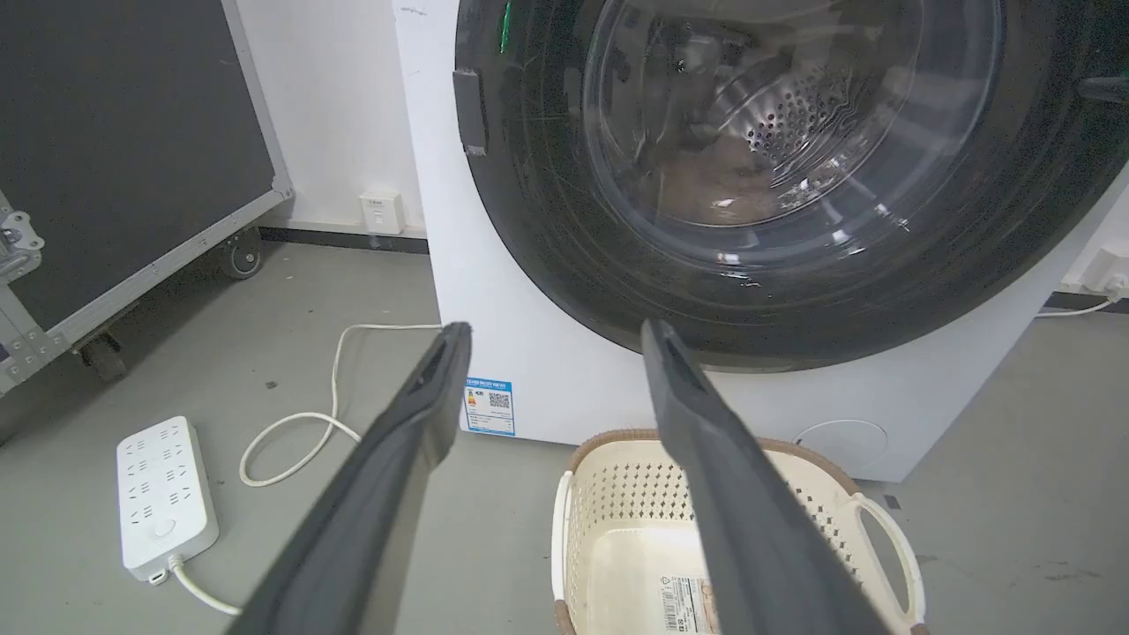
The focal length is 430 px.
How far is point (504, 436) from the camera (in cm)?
62.3
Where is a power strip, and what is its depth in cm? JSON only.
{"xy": [170, 527], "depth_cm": 50.9}
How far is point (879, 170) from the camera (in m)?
0.378
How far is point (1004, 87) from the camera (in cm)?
28.7
